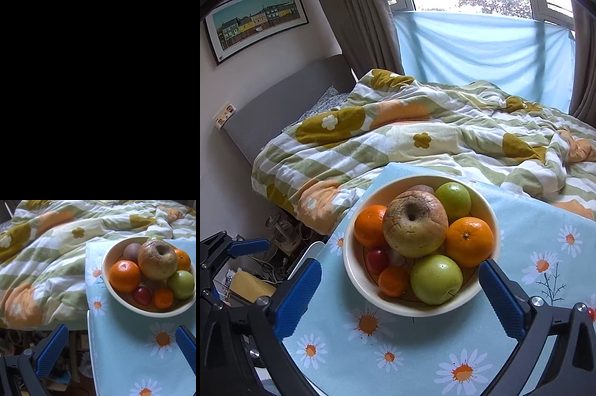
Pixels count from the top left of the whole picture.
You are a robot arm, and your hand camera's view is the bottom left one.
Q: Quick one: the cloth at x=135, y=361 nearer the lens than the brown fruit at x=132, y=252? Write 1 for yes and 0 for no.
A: 1
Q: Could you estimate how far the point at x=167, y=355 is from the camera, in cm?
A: 17.4 cm
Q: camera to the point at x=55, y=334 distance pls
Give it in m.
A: 0.097 m
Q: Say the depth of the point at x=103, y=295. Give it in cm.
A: 23.9 cm
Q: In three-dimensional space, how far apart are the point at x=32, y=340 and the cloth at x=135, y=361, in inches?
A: 26.8 in
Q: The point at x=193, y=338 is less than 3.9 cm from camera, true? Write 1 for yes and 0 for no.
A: 0
